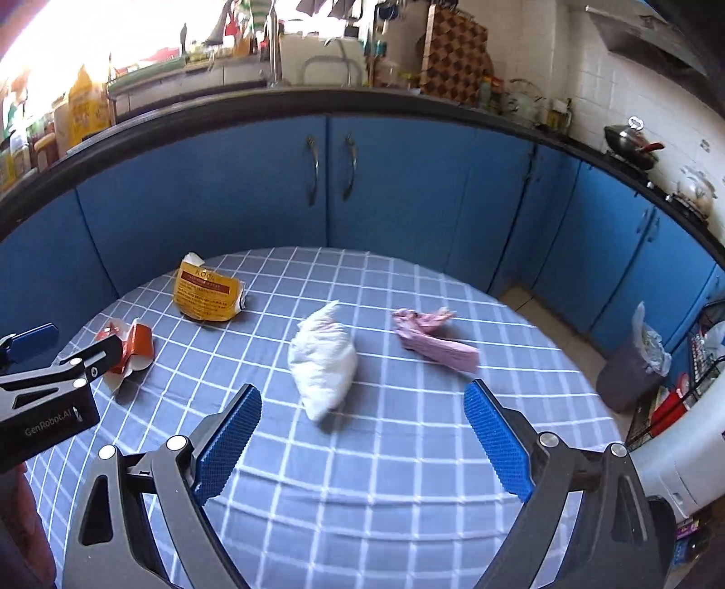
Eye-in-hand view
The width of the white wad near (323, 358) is 5 centimeters.
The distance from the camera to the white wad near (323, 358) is 17 centimeters.
